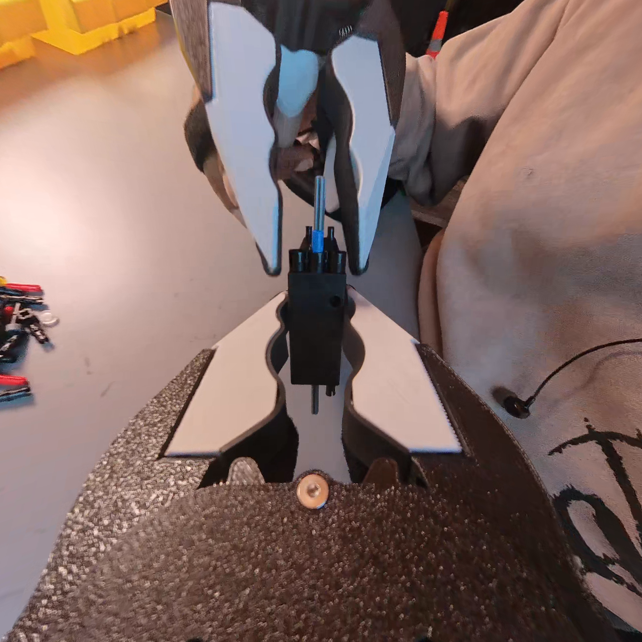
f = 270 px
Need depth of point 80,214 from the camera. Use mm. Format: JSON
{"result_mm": 211}

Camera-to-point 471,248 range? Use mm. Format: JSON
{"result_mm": 220}

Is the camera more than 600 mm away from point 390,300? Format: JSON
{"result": false}

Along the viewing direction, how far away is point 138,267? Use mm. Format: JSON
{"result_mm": 205}

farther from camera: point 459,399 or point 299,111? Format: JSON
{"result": "point 299,111"}

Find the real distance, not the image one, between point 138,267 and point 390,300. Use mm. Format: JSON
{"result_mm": 219}

